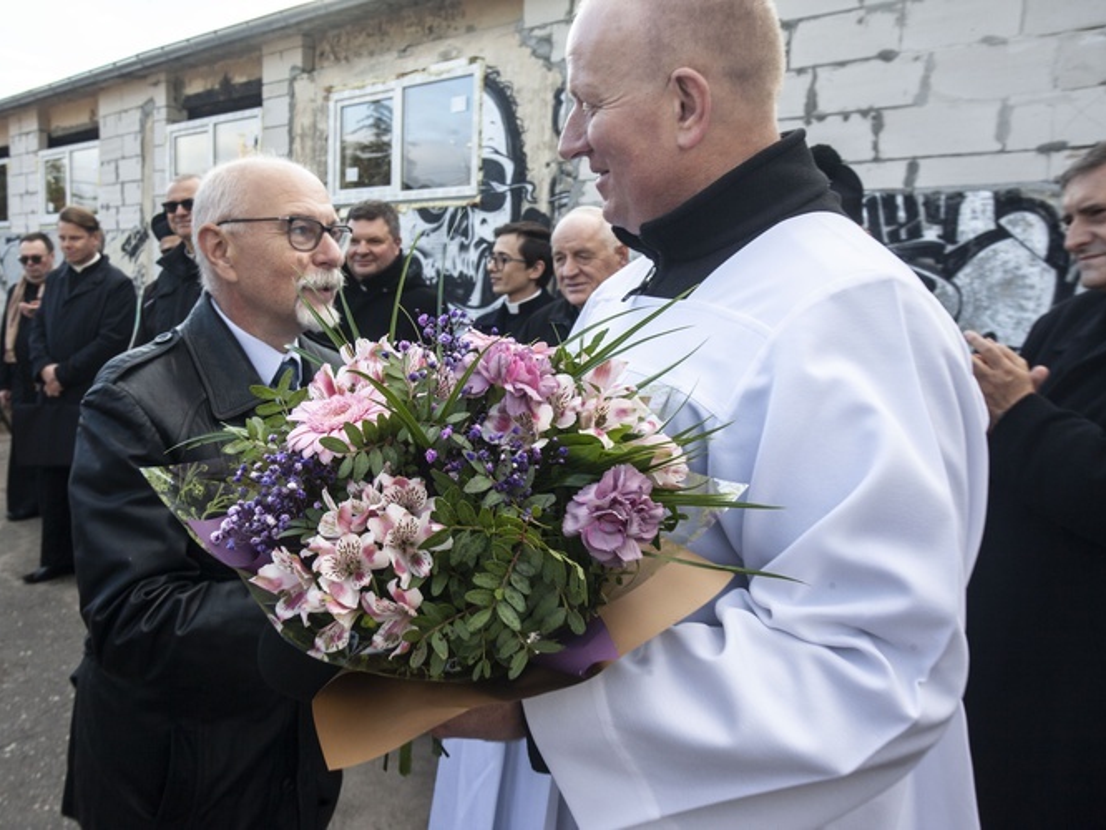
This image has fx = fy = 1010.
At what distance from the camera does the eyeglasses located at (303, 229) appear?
143.1cm.
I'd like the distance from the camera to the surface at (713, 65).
102.3cm.
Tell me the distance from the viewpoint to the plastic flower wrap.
78.7cm.
